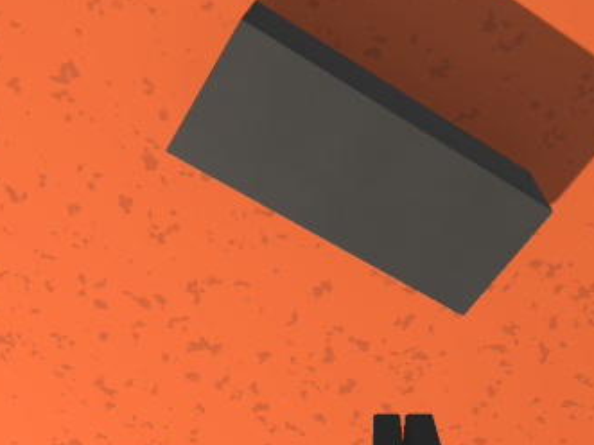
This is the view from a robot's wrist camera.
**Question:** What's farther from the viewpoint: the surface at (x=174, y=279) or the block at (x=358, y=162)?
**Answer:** the surface at (x=174, y=279)

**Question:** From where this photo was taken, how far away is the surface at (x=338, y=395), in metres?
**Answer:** approx. 0.271 m

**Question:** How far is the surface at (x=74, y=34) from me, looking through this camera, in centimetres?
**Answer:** approx. 20.8 cm

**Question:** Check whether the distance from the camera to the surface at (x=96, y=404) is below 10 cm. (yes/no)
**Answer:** no

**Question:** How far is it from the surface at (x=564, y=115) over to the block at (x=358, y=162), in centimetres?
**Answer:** approx. 7.3 cm

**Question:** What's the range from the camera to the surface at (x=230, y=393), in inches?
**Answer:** approx. 10.8 in

